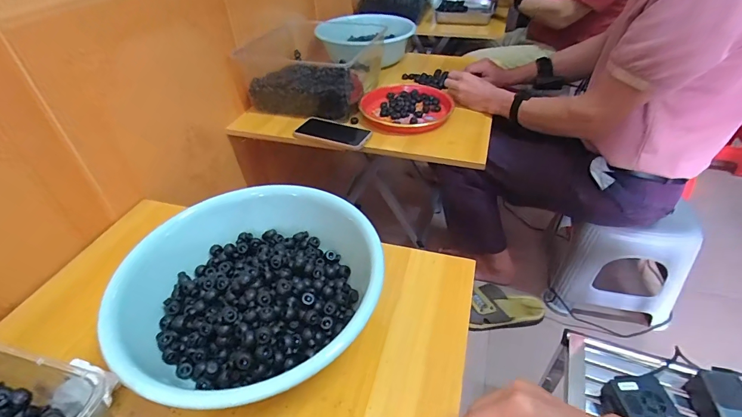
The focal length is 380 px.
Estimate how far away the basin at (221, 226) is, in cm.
46.2
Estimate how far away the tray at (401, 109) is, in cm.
93.1
